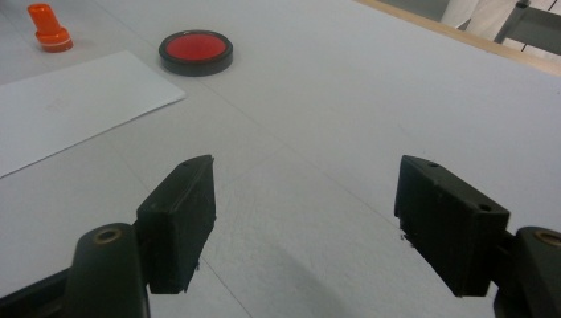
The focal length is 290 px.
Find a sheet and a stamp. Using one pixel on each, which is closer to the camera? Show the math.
Sheet: at (73, 102), depth ≈ 22.3 cm
Stamp: at (48, 28), depth ≈ 26.2 cm
Compare the depths: 22.3 < 26.2
Closer: sheet
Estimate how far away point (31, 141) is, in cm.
19.3
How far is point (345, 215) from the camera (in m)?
0.17
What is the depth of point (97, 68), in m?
0.26
